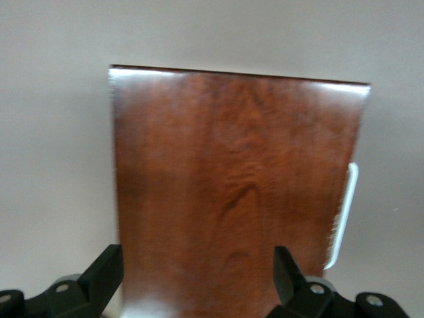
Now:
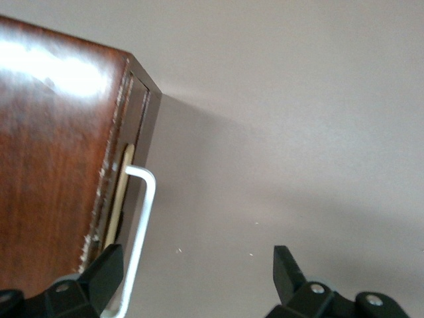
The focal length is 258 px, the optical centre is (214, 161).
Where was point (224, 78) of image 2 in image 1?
[367, 59]
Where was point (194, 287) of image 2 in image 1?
[344, 239]
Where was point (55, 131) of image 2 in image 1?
[317, 148]
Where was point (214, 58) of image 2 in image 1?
[357, 42]
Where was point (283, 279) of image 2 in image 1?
on the gripper
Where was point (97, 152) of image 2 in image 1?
[346, 158]
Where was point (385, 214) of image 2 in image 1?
out of view
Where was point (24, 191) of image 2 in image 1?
[297, 190]
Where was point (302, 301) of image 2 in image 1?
on the gripper
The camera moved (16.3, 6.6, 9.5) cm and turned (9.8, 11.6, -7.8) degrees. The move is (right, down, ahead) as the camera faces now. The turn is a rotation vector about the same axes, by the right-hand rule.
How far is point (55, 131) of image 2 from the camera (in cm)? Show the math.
Same point in image 1: (317, 148)
Lens distortion: small
With the camera's turn undone = (317, 148) rotated by (-9.8, -11.6, 7.8) degrees = (259, 202)
Parallax in x = 259 − 55 = 204 px
Pixels from centre = 259 − 214 = 45 px
Depth = (focal length × move right − pixels from centre × move ahead) ÷ parallax = (258 × 16.3 − 45 × 9.5) ÷ 204 = (4205.4 − 427.5) ÷ 204 = 3777.9 ÷ 204 = 18.5 cm
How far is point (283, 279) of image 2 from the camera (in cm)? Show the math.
Same point in image 1: it moves with the camera, so can't triangulate
Estimated depth ≈ 12.6 cm
